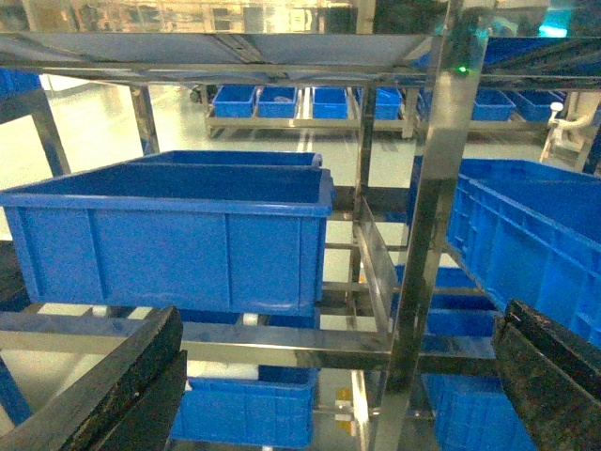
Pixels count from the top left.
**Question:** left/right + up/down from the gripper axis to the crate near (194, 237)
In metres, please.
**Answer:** Left by 0.160 m, down by 0.195 m.

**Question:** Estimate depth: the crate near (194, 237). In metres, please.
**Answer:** Approximately 0.513 m.

